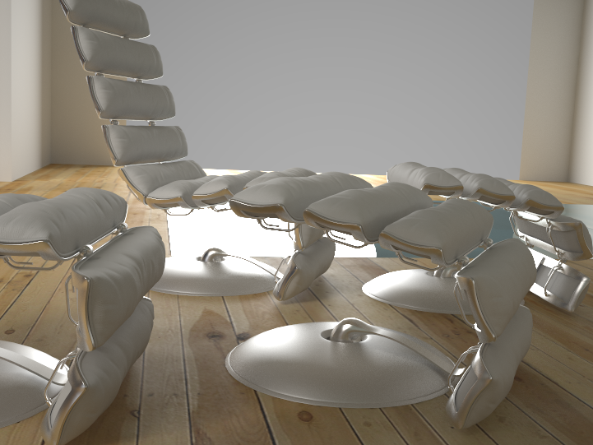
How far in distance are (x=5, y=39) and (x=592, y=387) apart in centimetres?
503

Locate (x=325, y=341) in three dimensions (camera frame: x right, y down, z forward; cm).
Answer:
(7, 27, 166)

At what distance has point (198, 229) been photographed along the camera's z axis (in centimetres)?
365

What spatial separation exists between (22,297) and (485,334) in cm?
147

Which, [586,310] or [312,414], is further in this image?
[586,310]

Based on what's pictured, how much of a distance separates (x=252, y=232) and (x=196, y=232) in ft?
0.90

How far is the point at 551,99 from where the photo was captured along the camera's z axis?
857 cm

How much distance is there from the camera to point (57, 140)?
7.61 meters

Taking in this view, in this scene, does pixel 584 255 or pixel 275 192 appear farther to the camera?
pixel 584 255

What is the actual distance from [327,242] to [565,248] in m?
0.83

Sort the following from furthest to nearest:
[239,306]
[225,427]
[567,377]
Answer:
[239,306] > [567,377] > [225,427]

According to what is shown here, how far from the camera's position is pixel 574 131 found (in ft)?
28.3

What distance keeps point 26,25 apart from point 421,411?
18.3 ft

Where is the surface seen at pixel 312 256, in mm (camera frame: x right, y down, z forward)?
(55, 111, 2407)

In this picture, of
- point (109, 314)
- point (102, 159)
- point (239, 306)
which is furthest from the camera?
point (102, 159)

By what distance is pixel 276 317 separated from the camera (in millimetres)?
2101

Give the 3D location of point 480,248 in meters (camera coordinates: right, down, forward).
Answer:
(0.88, 0.13, 3.45)

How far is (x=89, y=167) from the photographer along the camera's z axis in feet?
24.2

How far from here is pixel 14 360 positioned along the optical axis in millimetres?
1459

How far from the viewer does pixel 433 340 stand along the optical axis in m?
1.93

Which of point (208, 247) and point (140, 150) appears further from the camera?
point (208, 247)

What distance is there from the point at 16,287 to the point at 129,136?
0.59 metres

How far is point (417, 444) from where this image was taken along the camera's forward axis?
1.29m
